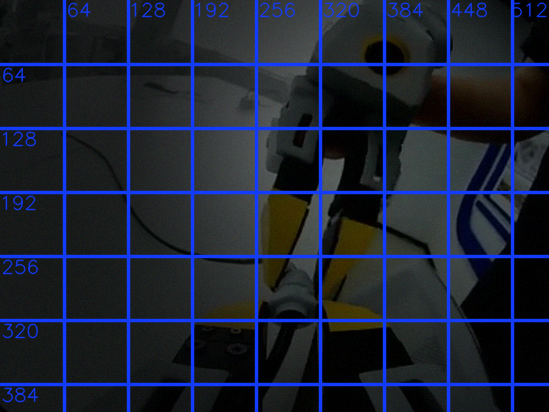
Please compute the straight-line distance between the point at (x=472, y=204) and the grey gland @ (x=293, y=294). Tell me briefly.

That's roughly 231 cm.

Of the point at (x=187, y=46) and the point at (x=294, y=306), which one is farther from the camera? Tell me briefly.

That would be the point at (x=187, y=46).

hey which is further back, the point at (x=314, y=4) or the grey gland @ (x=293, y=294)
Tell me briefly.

The point at (x=314, y=4), it's more distant.

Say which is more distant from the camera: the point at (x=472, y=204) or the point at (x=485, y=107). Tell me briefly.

the point at (x=472, y=204)

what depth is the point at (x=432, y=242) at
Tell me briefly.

Maybe 237 cm.

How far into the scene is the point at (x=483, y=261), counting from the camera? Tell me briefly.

The camera is 146 cm from the point at (x=483, y=261).

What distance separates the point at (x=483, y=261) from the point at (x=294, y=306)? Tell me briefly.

Best guess: 199 cm.

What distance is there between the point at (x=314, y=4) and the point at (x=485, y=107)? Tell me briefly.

That's roughly 247 cm.

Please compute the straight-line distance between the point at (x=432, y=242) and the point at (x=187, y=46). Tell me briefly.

Roughly 328 cm.

